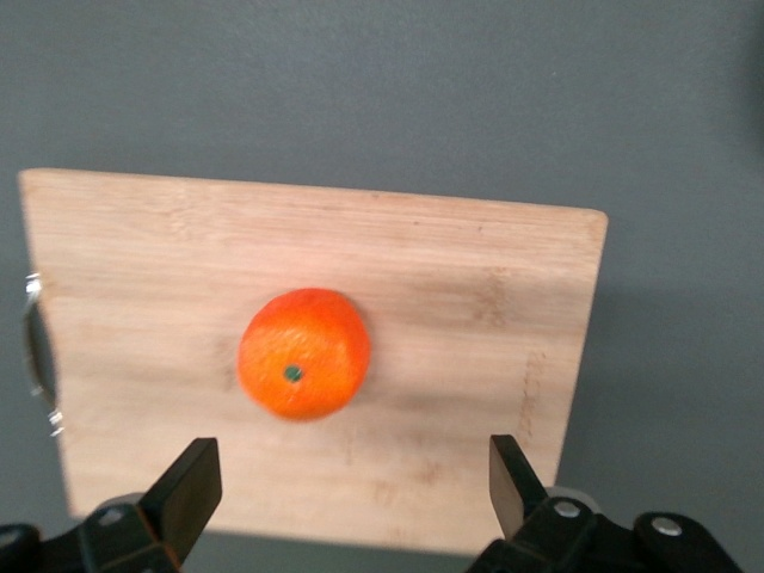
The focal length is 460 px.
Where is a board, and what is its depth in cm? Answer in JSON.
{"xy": [478, 310], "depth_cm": 26.8}
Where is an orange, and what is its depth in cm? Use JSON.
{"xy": [303, 353], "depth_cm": 22.2}
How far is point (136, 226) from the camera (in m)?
0.27
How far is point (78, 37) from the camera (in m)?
0.25
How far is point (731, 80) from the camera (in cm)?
24.4
